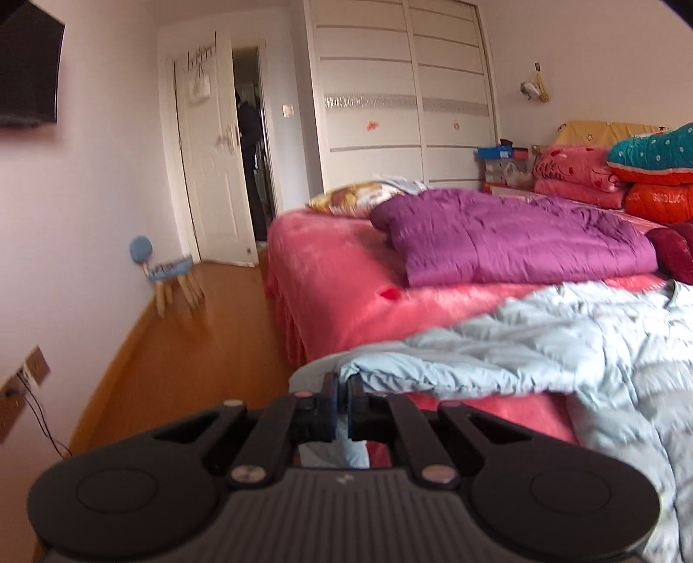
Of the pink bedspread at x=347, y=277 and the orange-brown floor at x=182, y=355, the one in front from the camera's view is the pink bedspread.
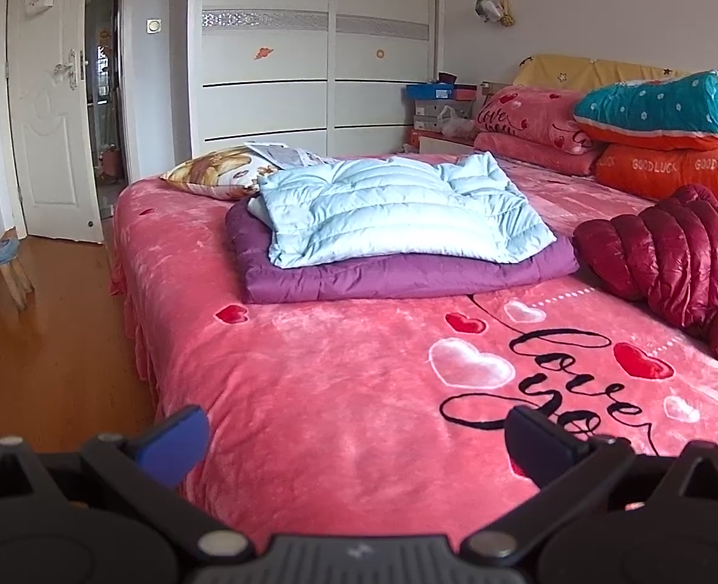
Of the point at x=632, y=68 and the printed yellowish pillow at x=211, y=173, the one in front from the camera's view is the printed yellowish pillow at x=211, y=173.
